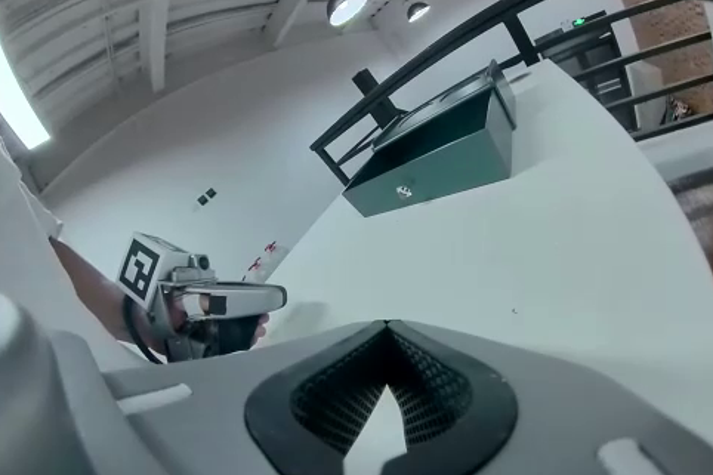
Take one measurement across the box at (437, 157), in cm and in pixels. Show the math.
Physical size ≈ 26.7 cm
Edges: (356, 208), (514, 111)
Size in the image = √((514 − 356)² + (208 − 111)²) = 185 px
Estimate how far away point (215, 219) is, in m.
2.146
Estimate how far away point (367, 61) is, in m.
3.874
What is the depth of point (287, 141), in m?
2.787
